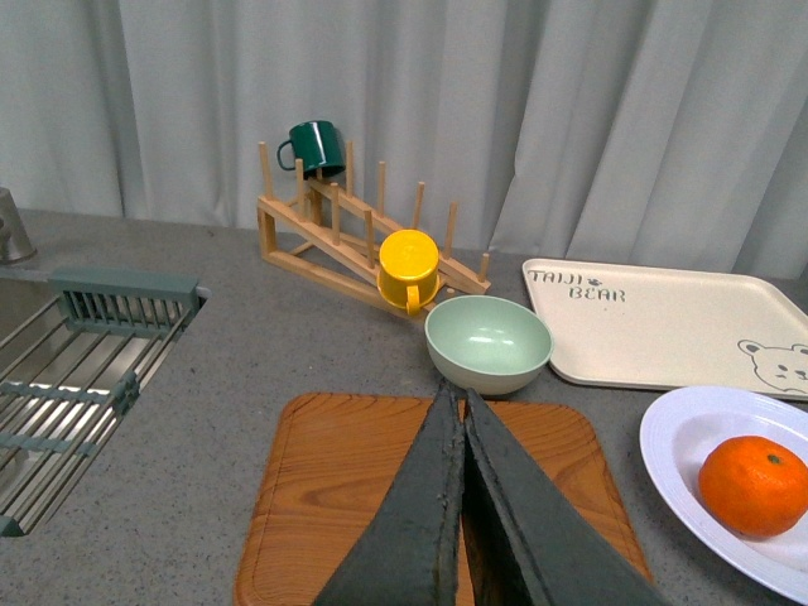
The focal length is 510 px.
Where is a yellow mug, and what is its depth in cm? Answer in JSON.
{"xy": [409, 268], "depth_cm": 56.0}
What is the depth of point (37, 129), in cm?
75.9
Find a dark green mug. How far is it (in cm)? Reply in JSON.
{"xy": [313, 147], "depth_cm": 70.5}
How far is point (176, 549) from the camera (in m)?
0.375
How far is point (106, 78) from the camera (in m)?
0.726
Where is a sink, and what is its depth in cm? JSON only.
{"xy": [75, 379], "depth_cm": 61.2}
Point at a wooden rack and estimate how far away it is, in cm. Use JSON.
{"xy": [332, 236], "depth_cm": 66.8}
